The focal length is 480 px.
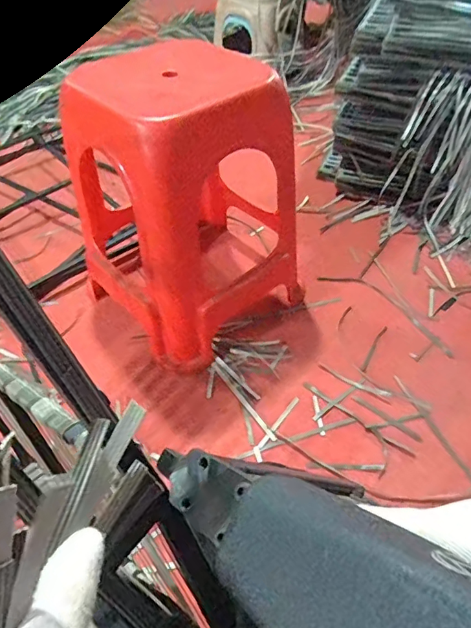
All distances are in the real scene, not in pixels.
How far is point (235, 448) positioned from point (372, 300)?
1.583 feet

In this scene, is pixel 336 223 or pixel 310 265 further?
pixel 336 223

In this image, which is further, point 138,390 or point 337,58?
point 337,58

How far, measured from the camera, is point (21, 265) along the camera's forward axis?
1.29 meters

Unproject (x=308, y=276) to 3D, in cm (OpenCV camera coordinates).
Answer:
(17.6, -9.1, 115.3)

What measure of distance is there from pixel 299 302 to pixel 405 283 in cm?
27.0

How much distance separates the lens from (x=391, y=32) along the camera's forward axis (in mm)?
1132

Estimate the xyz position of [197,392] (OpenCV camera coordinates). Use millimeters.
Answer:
(-77, 157, 959)

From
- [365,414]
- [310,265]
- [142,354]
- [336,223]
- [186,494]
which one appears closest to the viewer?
[186,494]

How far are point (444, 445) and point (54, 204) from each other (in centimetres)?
111.7

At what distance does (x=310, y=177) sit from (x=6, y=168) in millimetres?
953

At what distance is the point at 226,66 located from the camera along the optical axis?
0.83 m

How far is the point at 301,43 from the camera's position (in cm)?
187.1

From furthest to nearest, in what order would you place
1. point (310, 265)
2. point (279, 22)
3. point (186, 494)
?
point (279, 22) → point (310, 265) → point (186, 494)

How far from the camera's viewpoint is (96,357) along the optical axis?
105.6cm

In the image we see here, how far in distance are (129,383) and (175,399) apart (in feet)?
0.35

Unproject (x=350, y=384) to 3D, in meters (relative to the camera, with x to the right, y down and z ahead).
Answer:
(0.231, 0.141, 0.961)

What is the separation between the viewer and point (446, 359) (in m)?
1.01

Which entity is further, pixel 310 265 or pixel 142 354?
pixel 310 265

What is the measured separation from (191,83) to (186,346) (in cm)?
47.3

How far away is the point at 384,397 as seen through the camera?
37.02 inches

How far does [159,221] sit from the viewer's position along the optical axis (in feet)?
2.59

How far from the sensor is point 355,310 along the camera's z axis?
1.09 meters
